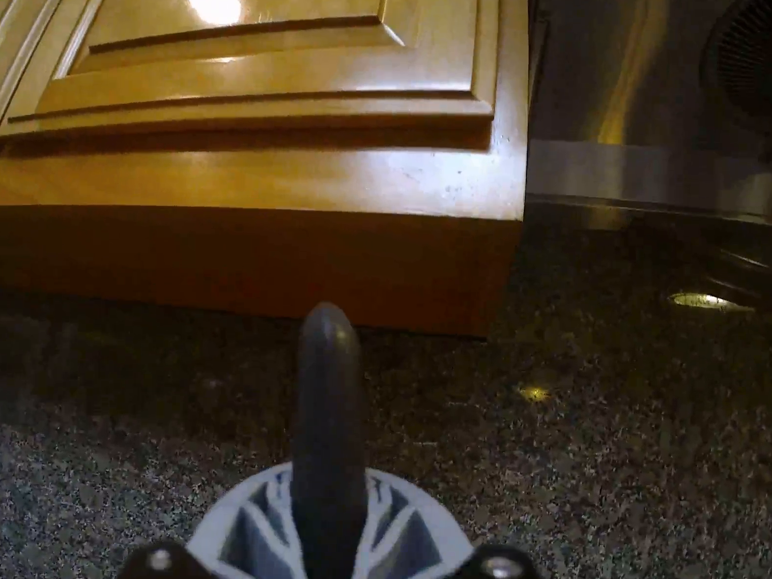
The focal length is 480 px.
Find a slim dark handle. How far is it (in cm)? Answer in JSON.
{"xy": [330, 483], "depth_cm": 9.9}
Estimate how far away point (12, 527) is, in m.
0.623
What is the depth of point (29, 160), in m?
0.389
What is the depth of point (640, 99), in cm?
40.9
